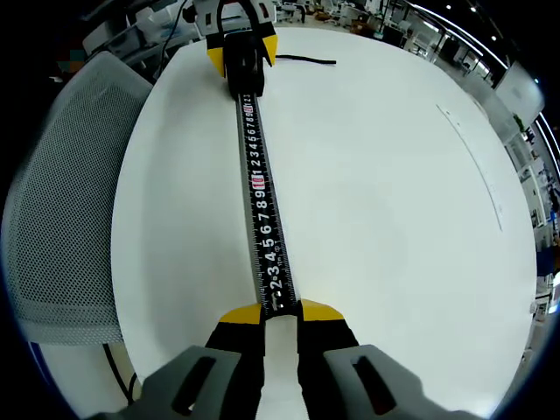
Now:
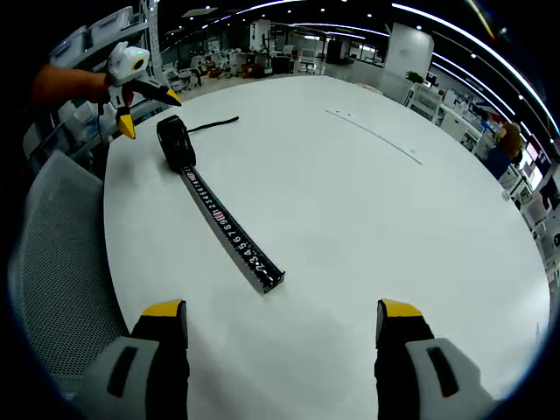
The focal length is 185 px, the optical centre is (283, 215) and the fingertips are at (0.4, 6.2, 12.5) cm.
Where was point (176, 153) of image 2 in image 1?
[239, 74]
